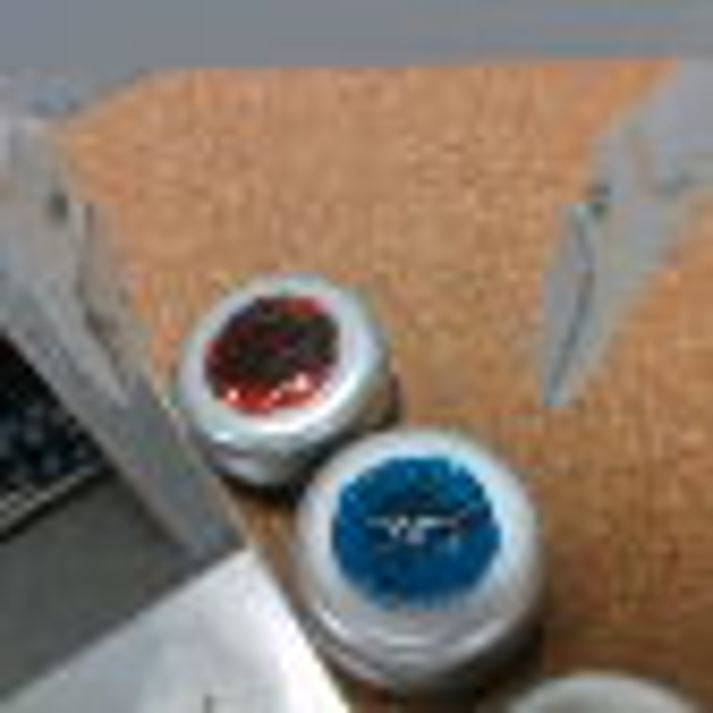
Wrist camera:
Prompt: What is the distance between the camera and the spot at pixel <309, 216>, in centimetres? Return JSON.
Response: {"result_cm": 36.0}

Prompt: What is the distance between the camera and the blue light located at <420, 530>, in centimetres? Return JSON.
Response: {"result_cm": 22.3}

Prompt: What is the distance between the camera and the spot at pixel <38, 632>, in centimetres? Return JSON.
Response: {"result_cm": 131.8}

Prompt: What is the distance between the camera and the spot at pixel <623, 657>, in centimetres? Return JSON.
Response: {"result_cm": 24.6}

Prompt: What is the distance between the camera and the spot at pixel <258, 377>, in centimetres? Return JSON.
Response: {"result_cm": 26.7}

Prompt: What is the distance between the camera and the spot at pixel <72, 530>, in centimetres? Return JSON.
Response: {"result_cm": 140.0}

